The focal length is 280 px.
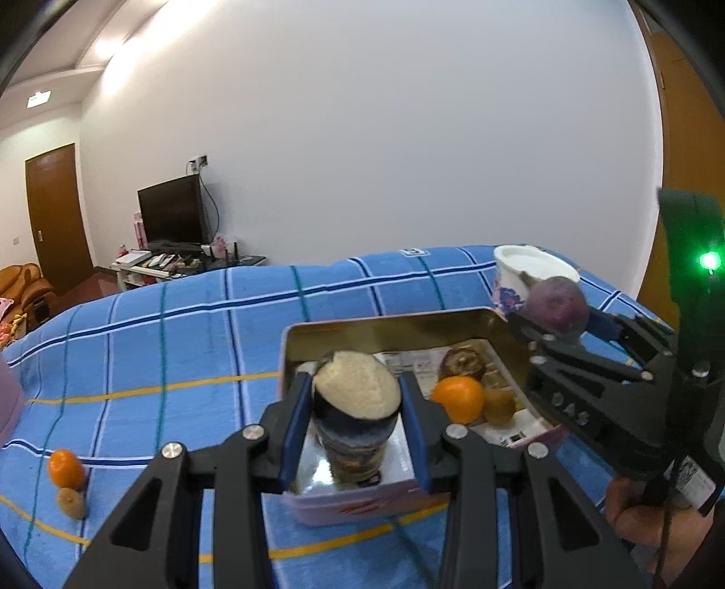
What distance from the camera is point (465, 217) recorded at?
1066 millimetres

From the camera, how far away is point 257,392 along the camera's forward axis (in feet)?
0.725

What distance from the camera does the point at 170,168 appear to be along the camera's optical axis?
146.6 cm

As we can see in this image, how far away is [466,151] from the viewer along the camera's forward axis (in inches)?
36.62

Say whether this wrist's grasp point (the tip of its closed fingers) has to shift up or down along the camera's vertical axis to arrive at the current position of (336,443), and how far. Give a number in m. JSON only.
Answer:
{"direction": "down", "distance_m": 0.018}

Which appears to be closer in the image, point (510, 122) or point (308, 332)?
point (308, 332)

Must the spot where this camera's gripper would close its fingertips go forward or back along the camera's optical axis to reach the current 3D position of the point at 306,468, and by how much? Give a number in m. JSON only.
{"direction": "forward", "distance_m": 0.031}

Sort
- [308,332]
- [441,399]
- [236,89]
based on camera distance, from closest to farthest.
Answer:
[441,399], [308,332], [236,89]

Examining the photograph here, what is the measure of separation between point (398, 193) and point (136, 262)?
187.5 cm

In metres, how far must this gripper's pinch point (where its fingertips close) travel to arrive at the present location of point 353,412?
0.036

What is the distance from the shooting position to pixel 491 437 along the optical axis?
0.174m

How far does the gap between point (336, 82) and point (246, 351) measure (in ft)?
4.193

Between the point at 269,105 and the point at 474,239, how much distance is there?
1206 millimetres

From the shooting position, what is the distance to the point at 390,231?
121.6 centimetres

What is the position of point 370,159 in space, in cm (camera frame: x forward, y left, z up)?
(108.9, -6.7, 66.0)

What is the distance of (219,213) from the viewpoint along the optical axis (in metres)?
1.487

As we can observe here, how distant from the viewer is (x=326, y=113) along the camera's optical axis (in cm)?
103.6

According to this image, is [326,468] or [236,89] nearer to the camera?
[326,468]

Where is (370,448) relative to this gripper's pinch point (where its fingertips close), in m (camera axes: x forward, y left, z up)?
(-0.031, -0.006, -0.020)

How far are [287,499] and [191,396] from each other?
5.97 inches

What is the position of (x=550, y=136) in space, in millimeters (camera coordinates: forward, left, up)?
(745, -793, 707)

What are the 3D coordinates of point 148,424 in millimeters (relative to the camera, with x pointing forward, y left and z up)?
(175, 178, -98)

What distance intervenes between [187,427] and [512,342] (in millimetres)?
292

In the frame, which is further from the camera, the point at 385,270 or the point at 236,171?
the point at 236,171

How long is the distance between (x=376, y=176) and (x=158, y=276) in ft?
4.577

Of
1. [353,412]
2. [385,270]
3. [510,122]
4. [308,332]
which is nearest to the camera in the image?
[353,412]

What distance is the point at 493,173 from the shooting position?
93.3 centimetres
